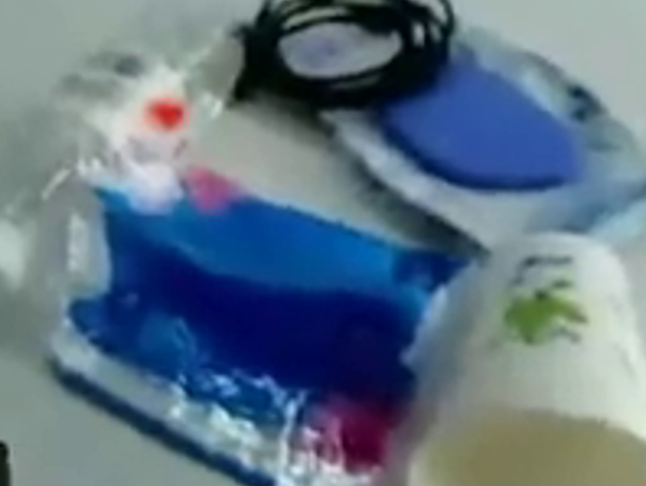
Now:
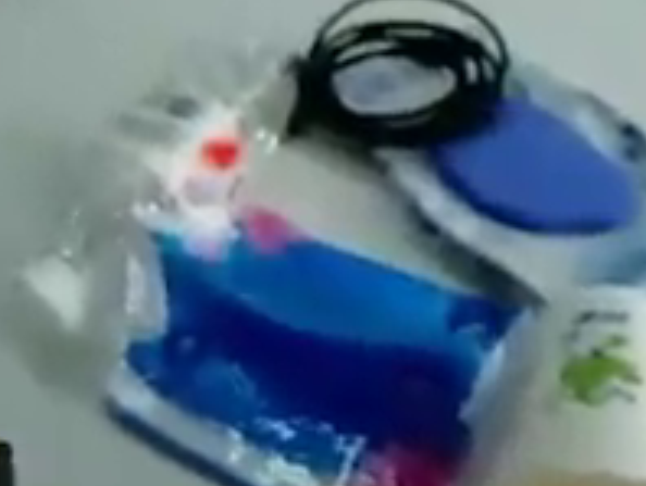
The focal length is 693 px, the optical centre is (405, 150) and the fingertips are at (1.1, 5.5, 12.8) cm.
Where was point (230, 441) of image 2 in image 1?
[172, 397]
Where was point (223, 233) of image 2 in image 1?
[167, 191]
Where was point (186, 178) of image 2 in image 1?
[130, 135]
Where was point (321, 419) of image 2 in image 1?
[264, 372]
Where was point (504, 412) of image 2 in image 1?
[447, 358]
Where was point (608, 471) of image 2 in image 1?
[552, 409]
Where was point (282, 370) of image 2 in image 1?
[225, 323]
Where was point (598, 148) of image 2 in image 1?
[545, 107]
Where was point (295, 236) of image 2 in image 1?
[240, 195]
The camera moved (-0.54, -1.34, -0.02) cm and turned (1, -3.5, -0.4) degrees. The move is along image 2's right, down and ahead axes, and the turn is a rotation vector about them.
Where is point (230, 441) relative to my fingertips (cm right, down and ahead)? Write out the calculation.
In image 1: (172, 397)
Lens distortion: too large to triangulate
Estimated depth: about 20.9 cm
Right of the camera: about -5.8 cm
Down from the camera: about 9.6 cm
From the fingertips = (right, down, depth) - fingertips = (-5.8, 9.6, 20.9) - (1.1, 5.5, 12.8) = (-6.9, 4.1, 8.1) cm
Would the fingertips close on that exact spot? no
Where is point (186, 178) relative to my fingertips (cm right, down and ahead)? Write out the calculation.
In image 1: (130, 135)
Lens distortion: too large to triangulate
Estimated depth: about 26.6 cm
Right of the camera: about -8.7 cm
Down from the camera: about 1.1 cm
From the fingertips = (right, down, depth) - fingertips = (-8.7, 1.1, 26.6) - (1.1, 5.5, 12.8) = (-9.8, -4.4, 13.8) cm
Would the fingertips close on that exact spot? no
